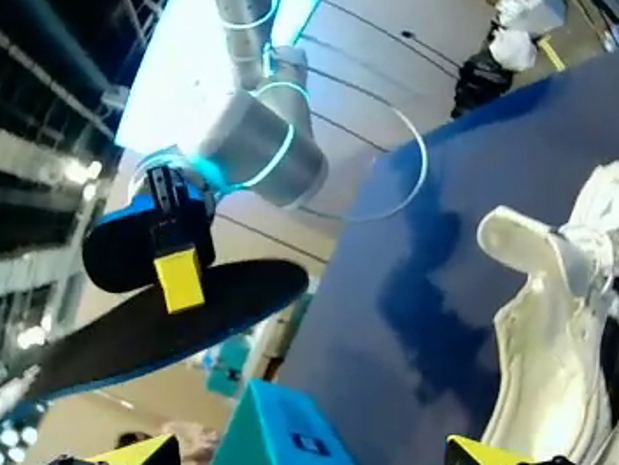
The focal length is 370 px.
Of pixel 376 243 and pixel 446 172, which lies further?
pixel 376 243

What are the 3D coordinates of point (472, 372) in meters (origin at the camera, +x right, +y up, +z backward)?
(0.180, -0.147, -0.357)

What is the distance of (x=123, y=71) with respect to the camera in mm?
5020

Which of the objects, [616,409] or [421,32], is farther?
[421,32]

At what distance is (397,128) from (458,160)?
70.69 inches

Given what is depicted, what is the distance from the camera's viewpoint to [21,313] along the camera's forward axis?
4.92 metres

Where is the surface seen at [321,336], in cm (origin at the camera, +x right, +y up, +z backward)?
(2.9, -24.1, -84.3)

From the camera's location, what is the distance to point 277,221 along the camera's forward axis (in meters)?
2.32

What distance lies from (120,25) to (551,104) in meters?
5.91

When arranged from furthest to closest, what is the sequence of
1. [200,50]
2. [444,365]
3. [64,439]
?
[64,439] > [200,50] > [444,365]

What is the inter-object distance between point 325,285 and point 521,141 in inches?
26.29

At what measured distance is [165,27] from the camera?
1469 millimetres

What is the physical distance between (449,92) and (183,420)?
3.09 m

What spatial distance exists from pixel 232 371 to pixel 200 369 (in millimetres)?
226

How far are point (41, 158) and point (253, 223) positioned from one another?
13.854ft

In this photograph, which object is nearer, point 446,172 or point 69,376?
point 69,376

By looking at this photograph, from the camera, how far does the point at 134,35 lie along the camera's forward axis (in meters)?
4.90

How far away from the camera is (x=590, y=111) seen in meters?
0.34

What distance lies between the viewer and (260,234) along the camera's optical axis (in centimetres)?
231.5

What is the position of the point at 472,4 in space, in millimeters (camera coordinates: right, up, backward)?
(1209, 1829, -2275)

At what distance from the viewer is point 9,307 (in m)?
4.57

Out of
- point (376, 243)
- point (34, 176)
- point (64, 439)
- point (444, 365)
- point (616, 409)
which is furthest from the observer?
point (34, 176)

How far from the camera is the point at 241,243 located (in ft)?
7.57
